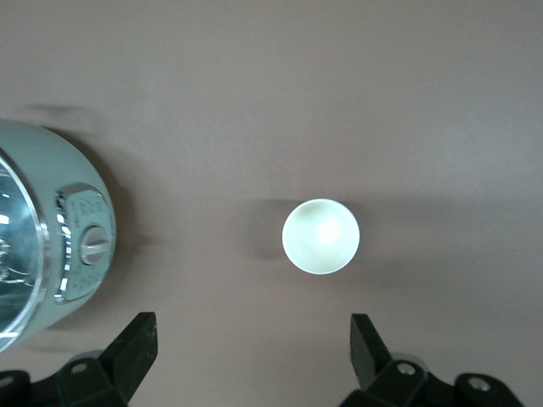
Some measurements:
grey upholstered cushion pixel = not in this picture
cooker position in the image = (75, 233)
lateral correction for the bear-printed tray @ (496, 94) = not found
